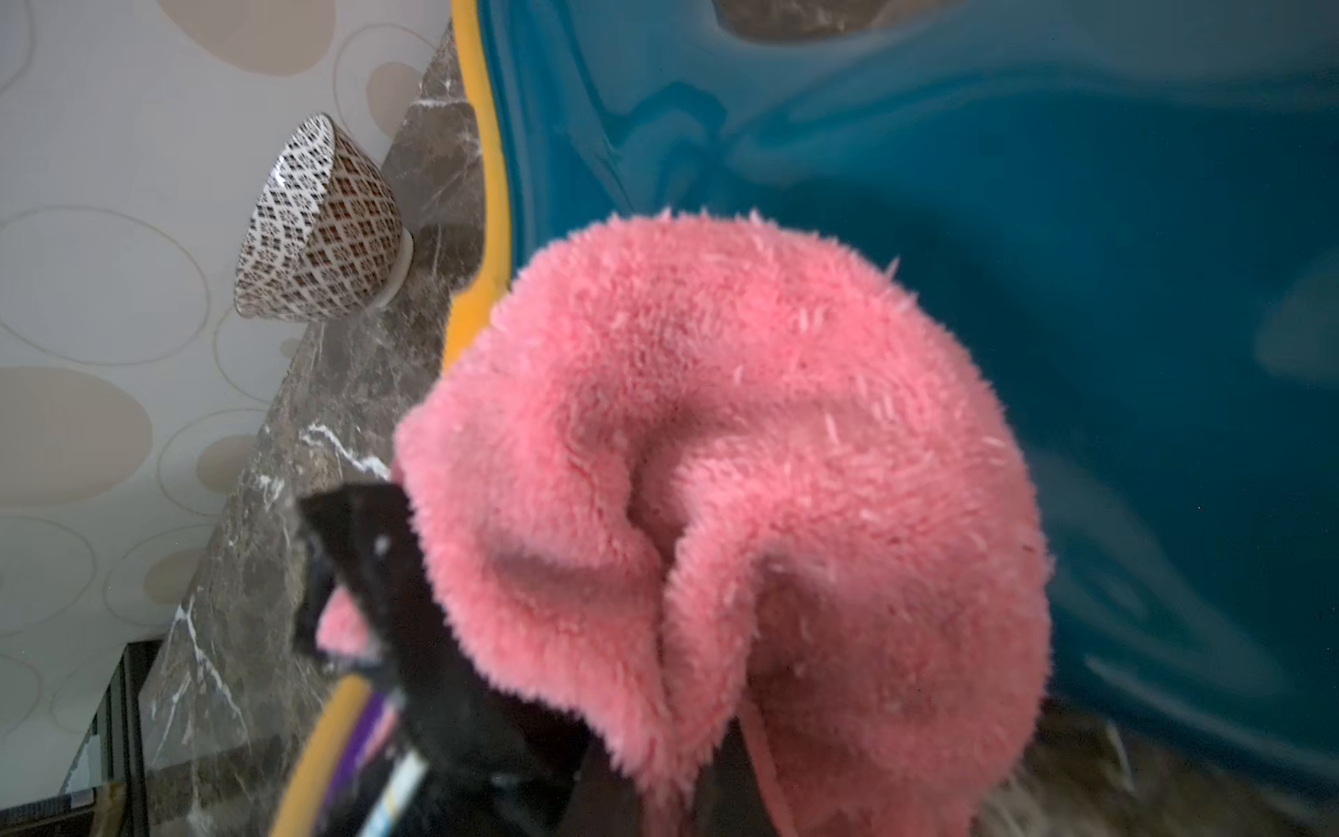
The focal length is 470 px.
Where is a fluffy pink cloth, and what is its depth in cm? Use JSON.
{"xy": [723, 434], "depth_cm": 7.8}
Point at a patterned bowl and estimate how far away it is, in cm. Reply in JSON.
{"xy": [319, 224], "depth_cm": 22.8}
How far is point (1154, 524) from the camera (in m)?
0.089
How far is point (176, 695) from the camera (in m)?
0.348
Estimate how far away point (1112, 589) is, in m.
0.093
